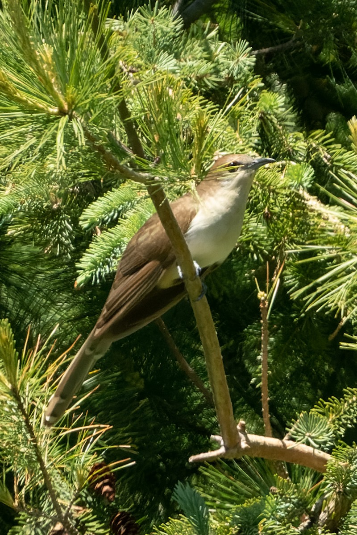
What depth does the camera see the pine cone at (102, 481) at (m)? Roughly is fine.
About 0.71 m.

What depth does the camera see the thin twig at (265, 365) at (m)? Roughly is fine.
About 0.67 m.

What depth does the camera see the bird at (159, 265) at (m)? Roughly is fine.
About 0.77 m.

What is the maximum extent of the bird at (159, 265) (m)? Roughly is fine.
0.30 m, roughly.

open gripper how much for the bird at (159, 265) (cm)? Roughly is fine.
I'd put it at 7 cm.

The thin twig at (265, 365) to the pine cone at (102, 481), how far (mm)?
Roughly 171 mm in a straight line.

